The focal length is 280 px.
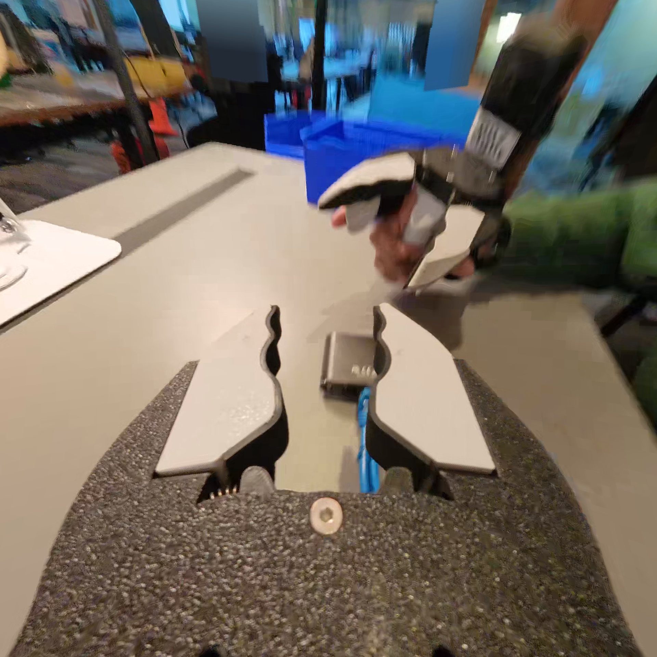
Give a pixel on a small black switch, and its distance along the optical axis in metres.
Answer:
(350, 359), 0.235 metres

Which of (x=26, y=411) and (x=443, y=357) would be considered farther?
(x=26, y=411)

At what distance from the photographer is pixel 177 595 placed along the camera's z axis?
4.1cm

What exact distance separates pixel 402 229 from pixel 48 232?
0.434 m

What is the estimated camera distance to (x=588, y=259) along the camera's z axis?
34.4 cm

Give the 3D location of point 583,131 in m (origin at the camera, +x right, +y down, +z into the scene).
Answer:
(3.270, -2.524, 3.533)

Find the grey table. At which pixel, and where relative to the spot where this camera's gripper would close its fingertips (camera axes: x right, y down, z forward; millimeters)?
[178,320], offset (-150, 2, 131)

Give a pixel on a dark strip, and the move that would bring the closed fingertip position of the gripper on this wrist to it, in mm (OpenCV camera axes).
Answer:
(184, 206), offset (-230, -186, 298)

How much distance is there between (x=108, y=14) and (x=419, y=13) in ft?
20.096

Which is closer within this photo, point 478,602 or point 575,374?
point 478,602

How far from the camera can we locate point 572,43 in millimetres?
156

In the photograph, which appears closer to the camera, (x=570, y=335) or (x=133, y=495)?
(x=133, y=495)

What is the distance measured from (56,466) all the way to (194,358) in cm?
10.8

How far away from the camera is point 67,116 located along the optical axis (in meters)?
1.388

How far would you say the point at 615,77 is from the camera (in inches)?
111.39

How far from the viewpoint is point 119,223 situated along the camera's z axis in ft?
1.273

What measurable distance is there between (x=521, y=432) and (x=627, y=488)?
0.240m

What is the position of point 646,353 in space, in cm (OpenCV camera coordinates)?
(31.0, 2.4, 26.9)

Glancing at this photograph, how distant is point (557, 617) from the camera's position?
0.128 ft

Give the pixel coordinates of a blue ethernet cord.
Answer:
[364, 423]

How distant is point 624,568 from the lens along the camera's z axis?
0.171 m
